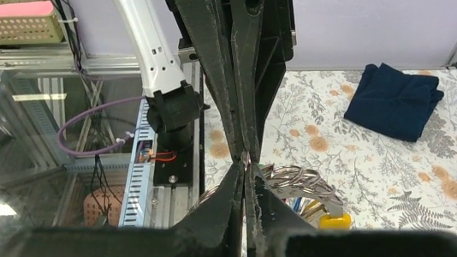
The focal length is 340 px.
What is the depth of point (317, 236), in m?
0.034
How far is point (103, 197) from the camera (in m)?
0.579
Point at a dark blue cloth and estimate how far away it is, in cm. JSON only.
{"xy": [394, 102], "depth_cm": 73.6}
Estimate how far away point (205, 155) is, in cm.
65.3
